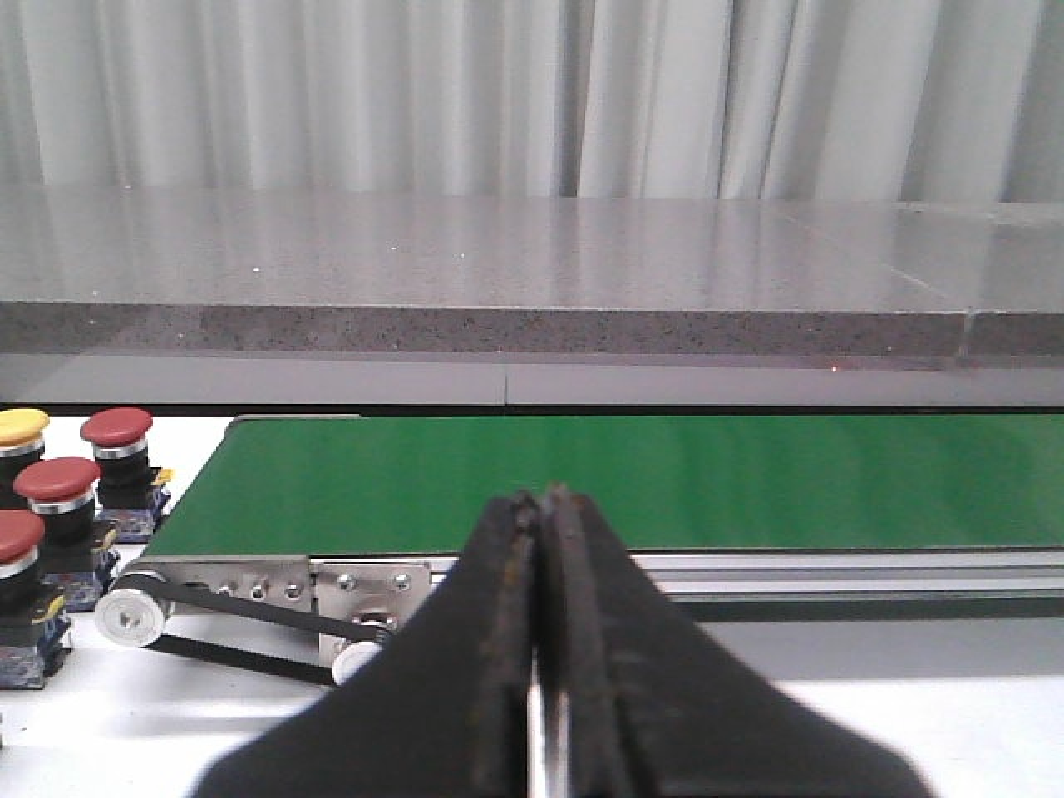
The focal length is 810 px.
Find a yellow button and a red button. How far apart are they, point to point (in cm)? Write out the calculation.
Yellow button: at (24, 423), depth: about 47.6 cm
Red button: at (112, 428), depth: about 47.0 cm
Offset across the image: about 5.4 cm
Depth offset = 47.6 - 47.0 = 0.6 cm
Straight-line distance = sqrt(offset across the image^2 + depth offset^2) = sqrt(5.4^2 + 0.6^2) = 5.4 cm
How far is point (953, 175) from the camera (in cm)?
130.3
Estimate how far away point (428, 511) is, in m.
0.398
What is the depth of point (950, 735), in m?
0.360
